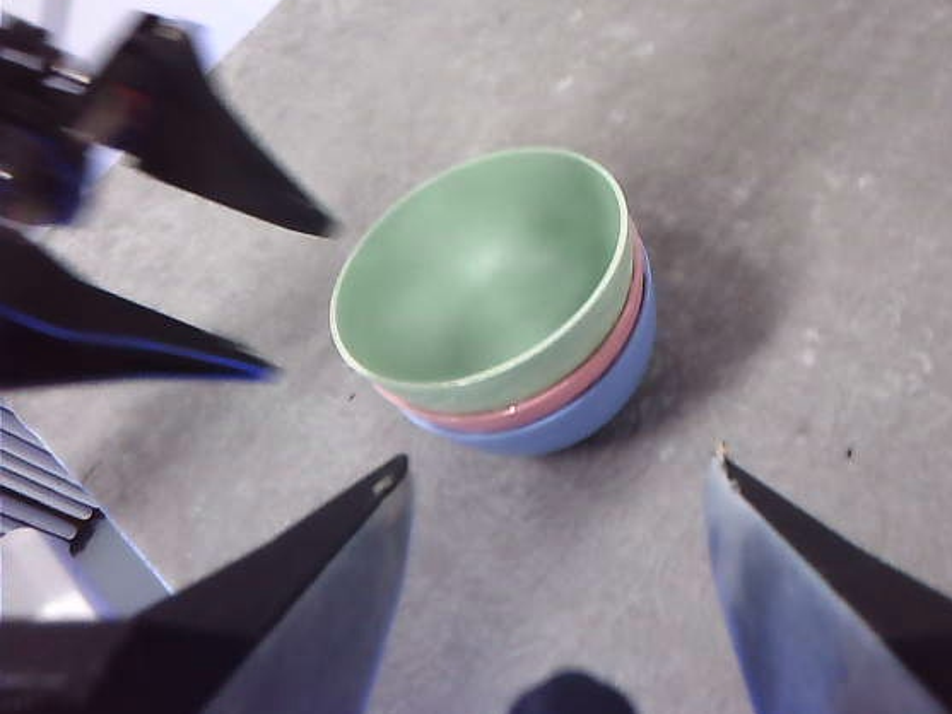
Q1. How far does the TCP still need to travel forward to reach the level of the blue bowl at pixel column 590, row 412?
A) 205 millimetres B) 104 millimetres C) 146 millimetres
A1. A) 205 millimetres

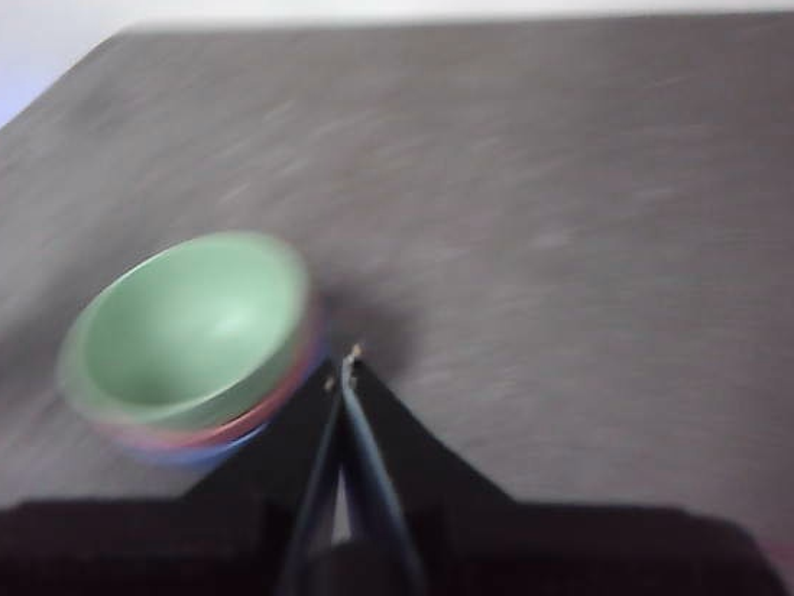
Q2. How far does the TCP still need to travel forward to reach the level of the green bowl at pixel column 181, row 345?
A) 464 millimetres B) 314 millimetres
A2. B) 314 millimetres

